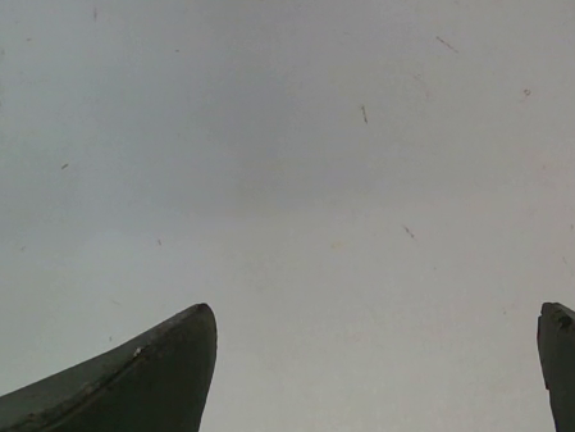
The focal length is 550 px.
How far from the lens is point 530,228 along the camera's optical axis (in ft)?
1.030

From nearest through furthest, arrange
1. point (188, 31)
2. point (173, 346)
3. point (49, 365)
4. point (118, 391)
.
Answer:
point (118, 391), point (173, 346), point (49, 365), point (188, 31)

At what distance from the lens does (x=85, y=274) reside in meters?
0.283

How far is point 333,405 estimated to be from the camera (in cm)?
29.1

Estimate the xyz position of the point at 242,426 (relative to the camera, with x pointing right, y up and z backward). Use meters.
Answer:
(-0.022, -0.108, -0.284)

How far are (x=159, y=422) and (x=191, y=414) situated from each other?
1.8 centimetres

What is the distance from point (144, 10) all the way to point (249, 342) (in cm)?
17.6

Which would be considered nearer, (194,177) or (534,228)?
(194,177)

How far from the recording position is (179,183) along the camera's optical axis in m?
0.293

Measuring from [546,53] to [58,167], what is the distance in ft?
0.926

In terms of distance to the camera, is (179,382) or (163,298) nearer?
(179,382)

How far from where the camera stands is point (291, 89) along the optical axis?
0.304 meters

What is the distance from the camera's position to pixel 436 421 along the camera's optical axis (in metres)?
0.296

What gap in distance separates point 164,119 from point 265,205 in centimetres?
6.6

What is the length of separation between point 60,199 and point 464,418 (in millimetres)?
242

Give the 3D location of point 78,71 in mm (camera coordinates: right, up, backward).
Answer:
(-99, 70, -292)

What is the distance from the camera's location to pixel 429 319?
0.988 feet

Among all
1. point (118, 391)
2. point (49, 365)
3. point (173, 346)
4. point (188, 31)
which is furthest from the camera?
point (188, 31)

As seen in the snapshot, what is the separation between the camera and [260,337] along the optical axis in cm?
29.0

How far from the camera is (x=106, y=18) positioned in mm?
297

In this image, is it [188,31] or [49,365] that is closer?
[49,365]

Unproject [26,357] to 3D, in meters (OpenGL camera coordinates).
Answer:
(-0.120, -0.067, -0.277)

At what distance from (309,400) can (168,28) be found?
8.08 inches
